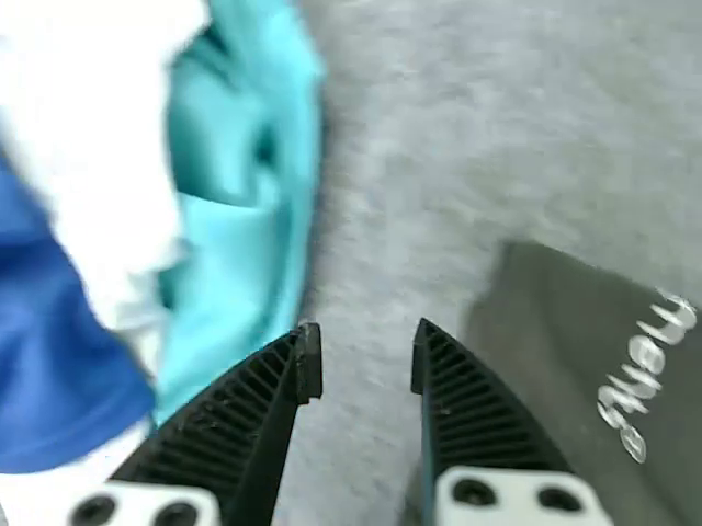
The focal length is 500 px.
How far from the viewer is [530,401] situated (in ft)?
0.69

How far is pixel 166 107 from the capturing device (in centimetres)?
18.1

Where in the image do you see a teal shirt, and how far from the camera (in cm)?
[236, 186], 18.3 cm

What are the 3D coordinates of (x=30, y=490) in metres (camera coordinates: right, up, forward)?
(-0.132, -0.101, 0.214)

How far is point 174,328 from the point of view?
0.20 meters

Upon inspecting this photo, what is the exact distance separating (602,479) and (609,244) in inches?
4.03

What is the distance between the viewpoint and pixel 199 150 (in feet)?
0.61

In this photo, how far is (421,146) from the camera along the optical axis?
0.614 feet

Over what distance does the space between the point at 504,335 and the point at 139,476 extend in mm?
159

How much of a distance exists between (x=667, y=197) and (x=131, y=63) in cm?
20.8

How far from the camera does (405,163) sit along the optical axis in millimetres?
189

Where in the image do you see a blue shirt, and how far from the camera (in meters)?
(55,362), 0.188 meters

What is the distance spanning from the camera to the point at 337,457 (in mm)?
215

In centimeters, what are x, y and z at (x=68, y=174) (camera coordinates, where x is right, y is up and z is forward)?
(-10.1, 3.1, 18.7)

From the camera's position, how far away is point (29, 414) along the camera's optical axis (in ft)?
0.62

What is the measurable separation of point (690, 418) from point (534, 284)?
8.9 cm

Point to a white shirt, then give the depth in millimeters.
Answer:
[99, 132], 184 millimeters
